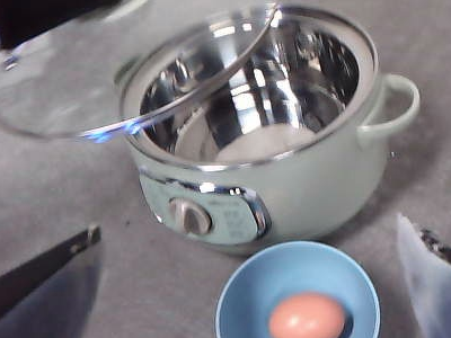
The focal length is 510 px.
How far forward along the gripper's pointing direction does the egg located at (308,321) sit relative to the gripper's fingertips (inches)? Approximately 7.6 in.
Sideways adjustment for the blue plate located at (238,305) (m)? 0.013 m to the left or so.
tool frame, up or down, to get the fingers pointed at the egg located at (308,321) It's down.
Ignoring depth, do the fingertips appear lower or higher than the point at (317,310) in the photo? In the photo, the fingertips appear higher than the point at (317,310).
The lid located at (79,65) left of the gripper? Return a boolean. true
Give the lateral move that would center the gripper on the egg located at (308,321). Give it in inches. About 1.6 in to the right.
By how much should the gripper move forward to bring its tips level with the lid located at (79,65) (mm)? Roughly 318 mm ahead of the tips.
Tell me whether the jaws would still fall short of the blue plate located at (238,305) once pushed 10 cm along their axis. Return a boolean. true
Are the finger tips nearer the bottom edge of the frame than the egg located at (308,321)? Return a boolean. False.
